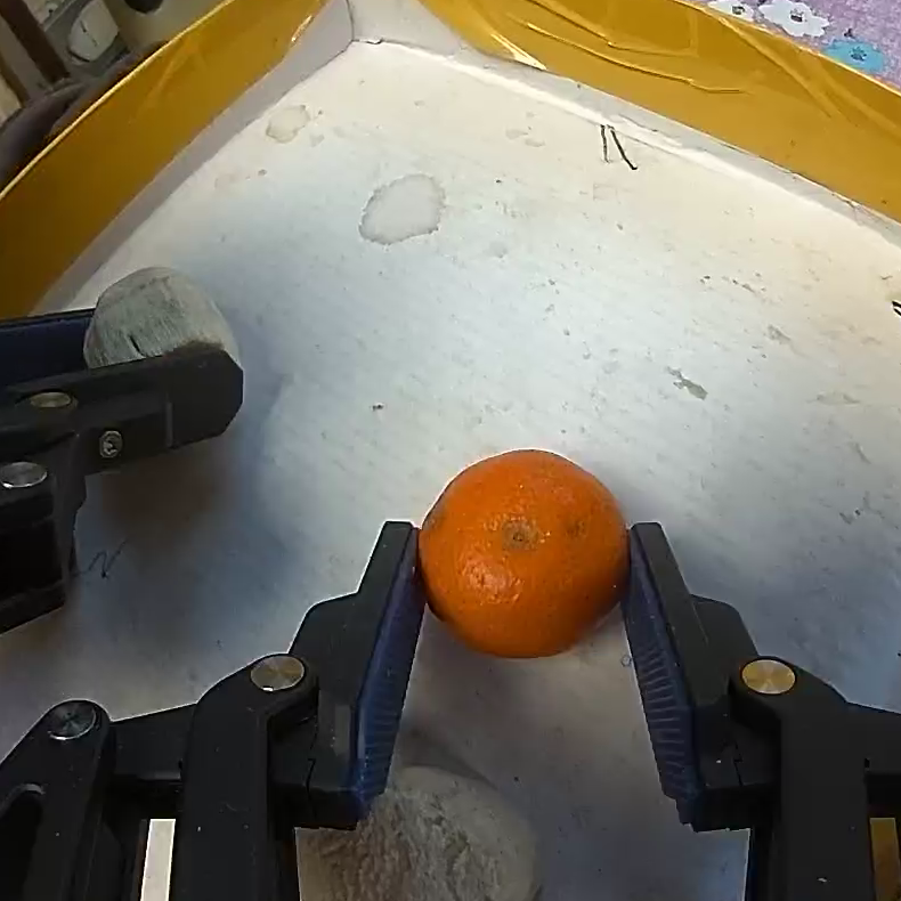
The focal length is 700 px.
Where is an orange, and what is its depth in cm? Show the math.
Pixel: (522, 544)
Endpoints: (450, 624), (596, 479)
Span in the image = √((596 - 450)² + (624 - 479)²) = 206 px
Real span ≈ 3.2 cm
Distance from the camera = focal length × real span / span in the image = 700 × 3.2 / 206 = 10.9 cm
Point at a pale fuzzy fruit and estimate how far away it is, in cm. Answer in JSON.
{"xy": [435, 878], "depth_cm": 8.0}
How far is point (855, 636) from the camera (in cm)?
11.7
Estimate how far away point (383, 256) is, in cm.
17.0
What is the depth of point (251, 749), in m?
0.061
